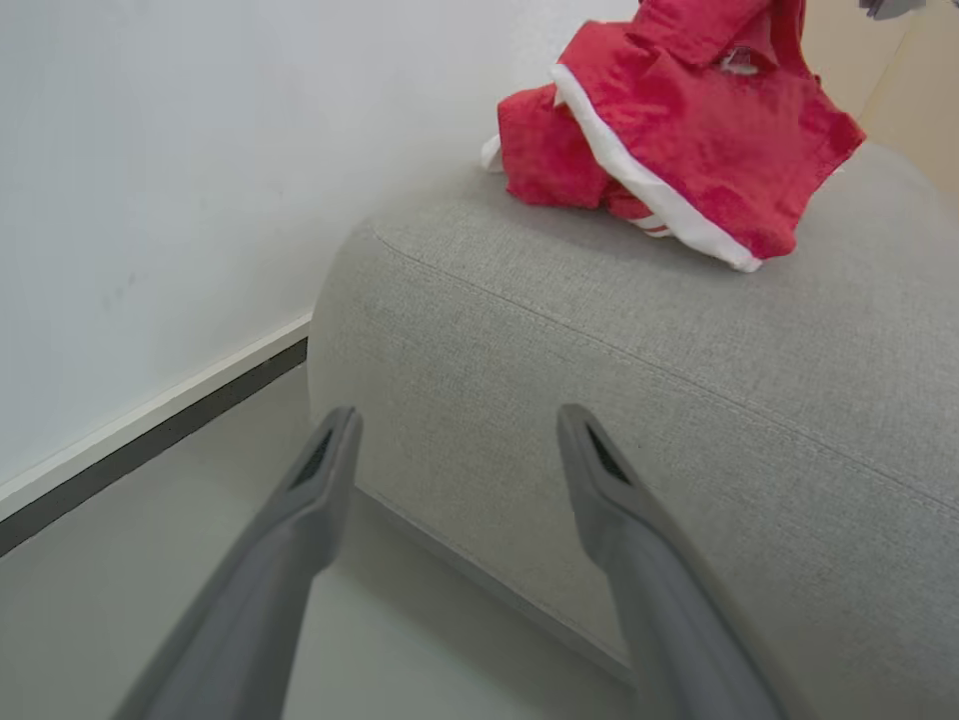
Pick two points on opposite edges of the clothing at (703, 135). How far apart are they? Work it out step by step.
True span ≈ 22.8 cm
Edges: (498, 135), (863, 135)
Span in pixels = 863 - 498 = 365 px
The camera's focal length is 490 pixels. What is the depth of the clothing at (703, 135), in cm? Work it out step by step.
Depth = focal length · true span / span in pixels = 490 · 22.8 / 365 = 30.6 cm
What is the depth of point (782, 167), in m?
0.298
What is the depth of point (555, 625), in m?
0.376
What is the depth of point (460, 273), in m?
0.317
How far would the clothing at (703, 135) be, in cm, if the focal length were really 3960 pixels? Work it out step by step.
Depth = focal length · true span / span in pixels = 3960 · 22.8 / 365 = 247.4 cm
